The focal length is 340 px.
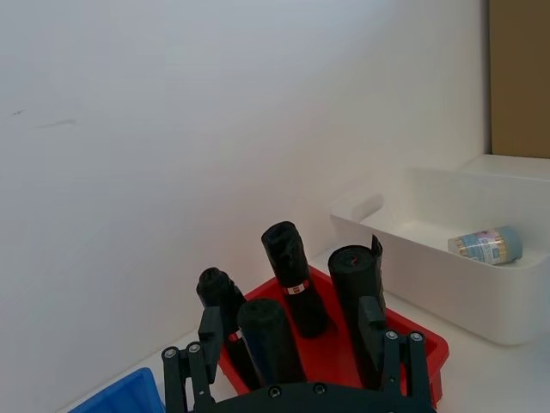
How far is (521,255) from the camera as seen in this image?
45.7 centimetres

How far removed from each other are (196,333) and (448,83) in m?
0.711

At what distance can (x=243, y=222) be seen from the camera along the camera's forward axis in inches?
21.65

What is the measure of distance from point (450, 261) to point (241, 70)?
37.7 centimetres

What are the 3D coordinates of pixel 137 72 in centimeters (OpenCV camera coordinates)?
(-17.9, -16.5, 43.1)

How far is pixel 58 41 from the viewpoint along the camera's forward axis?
385 mm

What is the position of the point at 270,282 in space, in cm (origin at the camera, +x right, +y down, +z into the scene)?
(-0.9, 11.5, 48.1)

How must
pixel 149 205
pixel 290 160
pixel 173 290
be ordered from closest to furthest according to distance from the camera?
pixel 149 205 → pixel 173 290 → pixel 290 160

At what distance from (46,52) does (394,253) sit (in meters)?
0.478

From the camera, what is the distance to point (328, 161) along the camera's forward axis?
0.611 meters

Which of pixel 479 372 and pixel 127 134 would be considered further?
pixel 127 134

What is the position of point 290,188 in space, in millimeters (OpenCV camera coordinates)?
(25, -23, 582)

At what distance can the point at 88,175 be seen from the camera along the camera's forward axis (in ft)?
1.395

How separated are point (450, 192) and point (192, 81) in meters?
0.430

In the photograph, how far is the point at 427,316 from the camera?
0.433 meters

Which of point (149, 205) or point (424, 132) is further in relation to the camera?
point (424, 132)

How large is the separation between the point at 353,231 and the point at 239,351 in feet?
0.741

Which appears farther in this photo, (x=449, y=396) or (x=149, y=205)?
(x=149, y=205)

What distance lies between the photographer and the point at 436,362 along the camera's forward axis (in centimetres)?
30.2

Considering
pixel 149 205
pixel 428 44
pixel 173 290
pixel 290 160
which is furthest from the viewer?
pixel 428 44

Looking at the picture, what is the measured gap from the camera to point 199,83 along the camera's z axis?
1.549 ft

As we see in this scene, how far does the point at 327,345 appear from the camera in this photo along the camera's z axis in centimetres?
43.6

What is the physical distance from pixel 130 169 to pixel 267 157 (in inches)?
8.18
